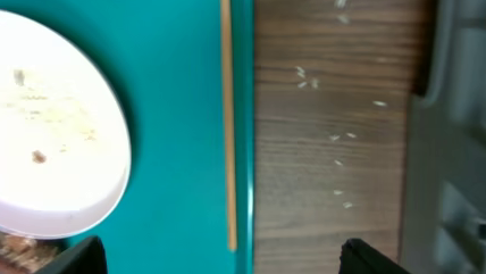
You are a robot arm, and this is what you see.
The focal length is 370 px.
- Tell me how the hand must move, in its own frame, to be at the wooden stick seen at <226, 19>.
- Right: 0.2 centimetres, up: 3.2 centimetres and forward: 17.2 centimetres
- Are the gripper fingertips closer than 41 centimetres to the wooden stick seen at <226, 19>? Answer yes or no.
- Yes
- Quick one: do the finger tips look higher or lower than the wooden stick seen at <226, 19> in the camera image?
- Lower
